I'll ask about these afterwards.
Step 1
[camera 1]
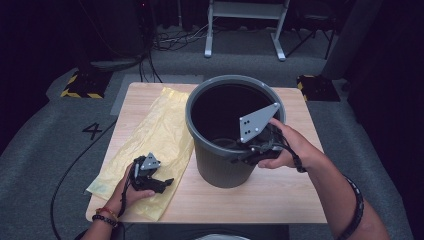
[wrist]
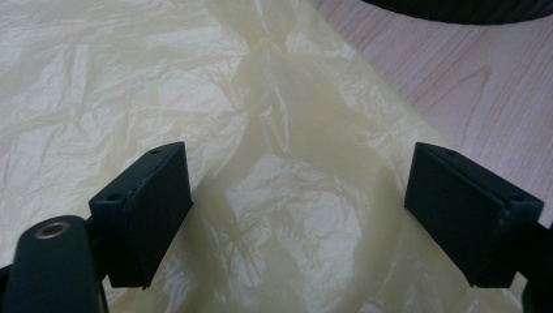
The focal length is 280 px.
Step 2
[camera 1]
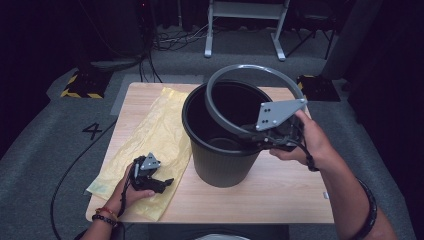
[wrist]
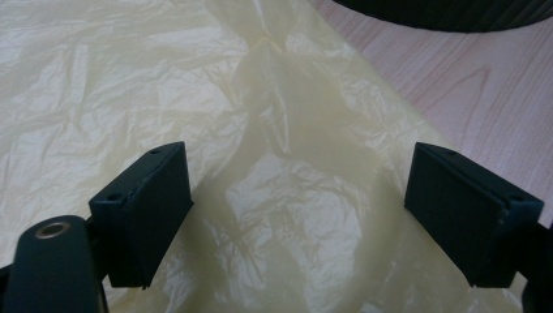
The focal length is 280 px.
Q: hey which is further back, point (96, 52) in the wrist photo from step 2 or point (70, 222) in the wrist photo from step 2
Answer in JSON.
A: {"value": "point (96, 52) in the wrist photo from step 2"}
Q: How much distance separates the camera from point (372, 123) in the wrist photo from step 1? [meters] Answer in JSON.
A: {"value_m": 0.119}
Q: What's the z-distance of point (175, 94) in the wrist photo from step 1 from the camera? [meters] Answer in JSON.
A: {"value_m": 0.124}
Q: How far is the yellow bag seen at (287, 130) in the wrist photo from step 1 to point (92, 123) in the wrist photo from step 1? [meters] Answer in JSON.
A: {"value_m": 0.081}
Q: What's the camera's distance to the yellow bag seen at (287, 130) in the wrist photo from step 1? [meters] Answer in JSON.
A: {"value_m": 0.117}
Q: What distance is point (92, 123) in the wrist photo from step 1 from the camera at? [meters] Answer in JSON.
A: {"value_m": 0.117}
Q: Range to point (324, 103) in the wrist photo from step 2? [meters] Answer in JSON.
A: {"value_m": 0.123}
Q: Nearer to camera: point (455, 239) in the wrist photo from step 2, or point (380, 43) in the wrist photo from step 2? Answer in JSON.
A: {"value": "point (455, 239) in the wrist photo from step 2"}
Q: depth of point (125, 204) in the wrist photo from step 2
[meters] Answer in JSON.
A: {"value_m": 0.062}
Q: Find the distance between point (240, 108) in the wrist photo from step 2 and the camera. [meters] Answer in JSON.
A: {"value_m": 0.121}
